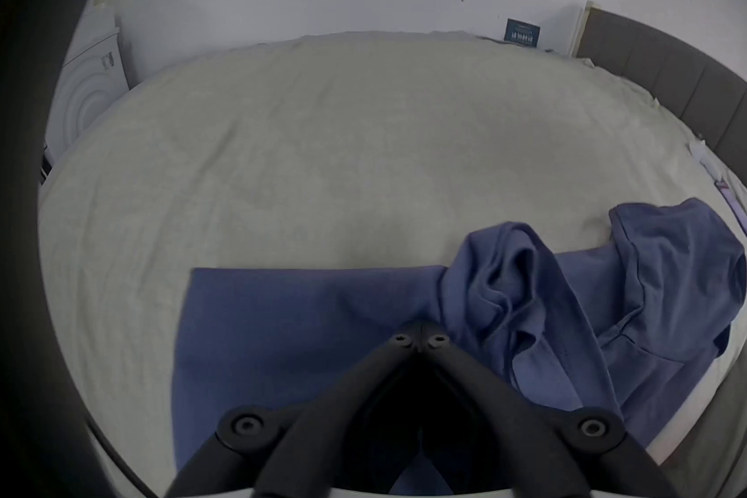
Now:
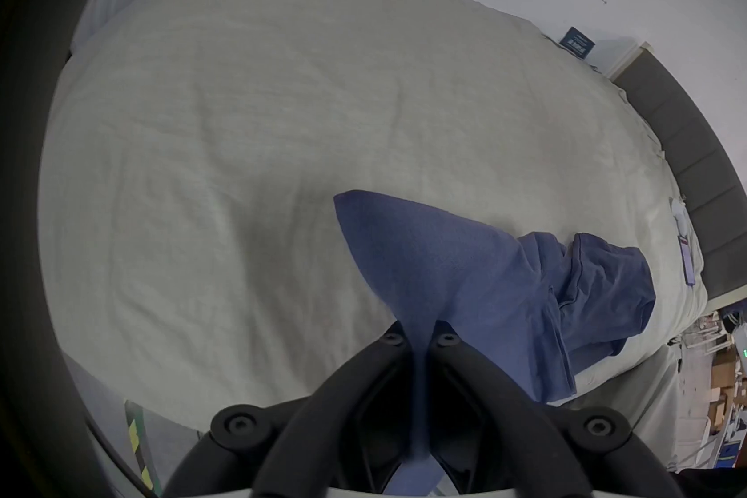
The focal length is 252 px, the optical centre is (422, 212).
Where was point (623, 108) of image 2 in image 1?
[592, 73]
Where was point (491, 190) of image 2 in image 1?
[320, 206]
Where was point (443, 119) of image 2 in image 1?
[274, 140]
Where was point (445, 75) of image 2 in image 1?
[303, 96]
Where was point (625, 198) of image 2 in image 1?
[625, 157]
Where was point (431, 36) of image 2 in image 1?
[307, 69]
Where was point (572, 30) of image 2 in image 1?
[510, 22]
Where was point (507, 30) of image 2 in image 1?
[425, 41]
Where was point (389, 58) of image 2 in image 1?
[241, 105]
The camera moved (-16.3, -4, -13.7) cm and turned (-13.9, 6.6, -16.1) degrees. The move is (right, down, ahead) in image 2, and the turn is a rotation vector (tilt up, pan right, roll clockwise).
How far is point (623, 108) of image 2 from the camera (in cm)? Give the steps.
Same point in image 1: (592, 73)
Lens distortion: too large to triangulate
Depth ≈ 74.8 cm
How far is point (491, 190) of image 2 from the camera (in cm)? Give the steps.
Same point in image 1: (320, 206)
Lens distortion: small
With the camera's turn undone = (320, 206) rotated by (13.9, -6.6, 16.1) degrees = (294, 106)
Disparity in x = 294 − 491 = -197 px
Pixels from centre = 294 − 422 = -128 px
Depth = (focal length × move right − pixels from centre × move ahead) ÷ disparity = (252 × (-16.3) − (-128) × (-13.7)) ÷ (-197) = (-4107.6 − 1753.6) ÷ (-197) = -5861.2 ÷ (-197) = 29.8 cm
